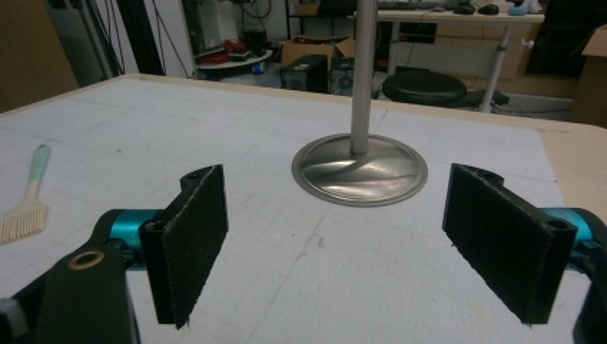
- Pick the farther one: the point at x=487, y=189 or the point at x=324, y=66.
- The point at x=324, y=66.
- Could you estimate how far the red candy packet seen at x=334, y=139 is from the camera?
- The camera can't see the red candy packet from here.
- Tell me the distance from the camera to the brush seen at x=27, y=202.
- 31.8 cm.
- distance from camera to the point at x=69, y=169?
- 37.0 cm.
